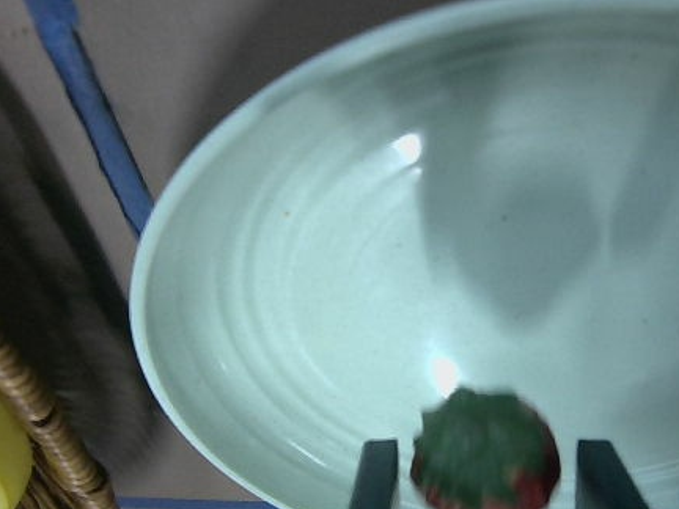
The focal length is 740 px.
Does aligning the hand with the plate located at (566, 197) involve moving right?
yes
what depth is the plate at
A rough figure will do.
That's 15 cm.
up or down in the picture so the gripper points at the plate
Shift up.
